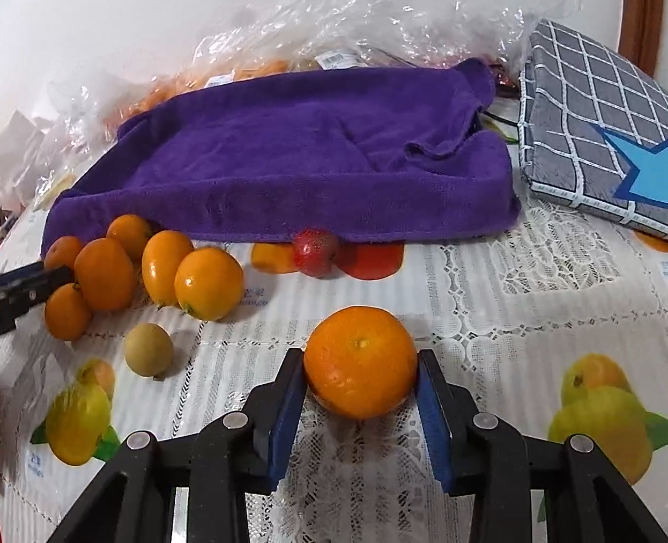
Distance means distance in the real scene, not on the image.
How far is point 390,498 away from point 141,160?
1.142 ft

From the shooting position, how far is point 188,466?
64 millimetres

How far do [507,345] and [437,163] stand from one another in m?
0.12

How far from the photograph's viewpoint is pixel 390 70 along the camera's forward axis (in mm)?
273

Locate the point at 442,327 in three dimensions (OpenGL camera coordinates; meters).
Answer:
(0.046, -0.024, -0.134)

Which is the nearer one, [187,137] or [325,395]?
[325,395]

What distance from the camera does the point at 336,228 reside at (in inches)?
6.51

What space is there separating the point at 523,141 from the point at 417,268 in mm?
135

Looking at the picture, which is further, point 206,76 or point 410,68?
point 206,76

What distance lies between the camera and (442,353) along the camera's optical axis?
12.6 centimetres

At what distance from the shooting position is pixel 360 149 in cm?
20.6

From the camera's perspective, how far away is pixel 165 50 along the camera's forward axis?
15.92 inches

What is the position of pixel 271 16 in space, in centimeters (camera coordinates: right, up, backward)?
(-9.3, 34.5, -34.6)

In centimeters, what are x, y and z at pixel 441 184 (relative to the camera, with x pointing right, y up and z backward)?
(4.8, 3.9, -14.1)

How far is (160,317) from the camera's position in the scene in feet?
0.53

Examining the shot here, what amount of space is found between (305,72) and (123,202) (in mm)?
221

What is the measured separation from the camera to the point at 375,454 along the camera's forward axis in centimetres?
10.4

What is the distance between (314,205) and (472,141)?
0.11 metres

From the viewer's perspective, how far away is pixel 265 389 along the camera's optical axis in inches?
3.59

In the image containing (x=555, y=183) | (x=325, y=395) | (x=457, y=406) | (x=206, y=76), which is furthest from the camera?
(x=206, y=76)

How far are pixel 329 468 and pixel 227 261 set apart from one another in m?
0.10

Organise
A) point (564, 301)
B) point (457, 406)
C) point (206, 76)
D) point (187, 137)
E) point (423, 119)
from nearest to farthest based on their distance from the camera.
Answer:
point (457, 406)
point (564, 301)
point (423, 119)
point (187, 137)
point (206, 76)

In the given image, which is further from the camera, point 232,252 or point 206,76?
point 206,76
